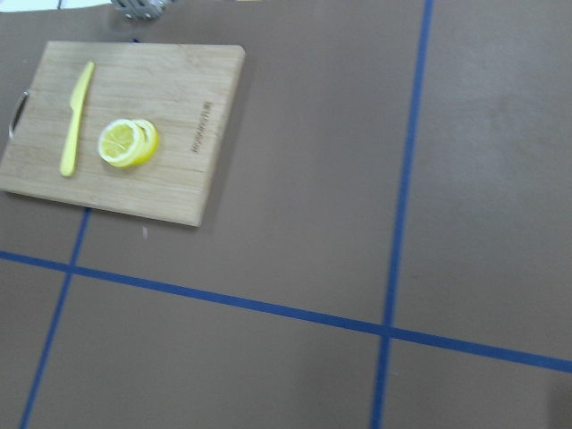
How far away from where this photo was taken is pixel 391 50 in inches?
19.22

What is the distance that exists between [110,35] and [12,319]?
42.3 centimetres

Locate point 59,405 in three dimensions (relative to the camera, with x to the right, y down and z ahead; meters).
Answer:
(-0.263, 0.222, 0.475)

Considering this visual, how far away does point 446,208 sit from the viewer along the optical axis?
0.421 meters

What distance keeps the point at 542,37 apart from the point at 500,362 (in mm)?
341

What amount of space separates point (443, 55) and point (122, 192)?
415mm

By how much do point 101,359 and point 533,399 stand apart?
445 millimetres

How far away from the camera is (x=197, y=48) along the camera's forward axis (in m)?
0.550

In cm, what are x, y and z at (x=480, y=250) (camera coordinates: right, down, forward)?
(18.8, 3.6, 40.2)

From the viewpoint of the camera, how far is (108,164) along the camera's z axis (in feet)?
1.757

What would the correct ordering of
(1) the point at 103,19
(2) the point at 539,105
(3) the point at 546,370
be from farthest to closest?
(1) the point at 103,19 > (2) the point at 539,105 > (3) the point at 546,370

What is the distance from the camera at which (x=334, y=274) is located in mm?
433

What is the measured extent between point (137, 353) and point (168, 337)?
42 mm

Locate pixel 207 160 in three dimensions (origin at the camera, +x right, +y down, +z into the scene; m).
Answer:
(-0.095, -0.063, 0.496)

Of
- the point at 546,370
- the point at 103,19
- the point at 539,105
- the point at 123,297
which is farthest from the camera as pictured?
the point at 103,19

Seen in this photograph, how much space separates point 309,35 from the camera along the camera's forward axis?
0.526m

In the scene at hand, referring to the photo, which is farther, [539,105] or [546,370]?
[539,105]

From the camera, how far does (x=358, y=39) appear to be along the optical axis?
504mm

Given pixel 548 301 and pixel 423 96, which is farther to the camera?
pixel 423 96

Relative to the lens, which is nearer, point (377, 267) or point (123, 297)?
point (377, 267)

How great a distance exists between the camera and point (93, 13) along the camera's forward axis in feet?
2.120

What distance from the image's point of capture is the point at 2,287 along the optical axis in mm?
546

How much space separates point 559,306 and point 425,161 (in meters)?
0.183
